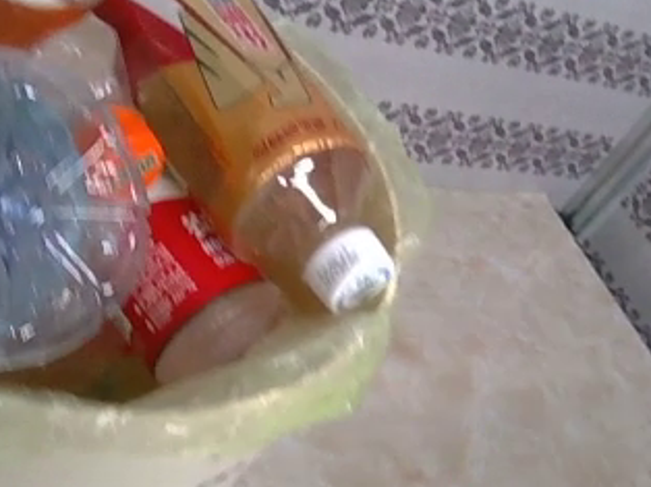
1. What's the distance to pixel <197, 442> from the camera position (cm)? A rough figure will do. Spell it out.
twenty-four centimetres
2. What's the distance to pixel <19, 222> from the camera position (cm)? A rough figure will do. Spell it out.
seventeen centimetres
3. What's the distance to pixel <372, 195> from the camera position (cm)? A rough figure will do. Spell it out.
thirty-two centimetres
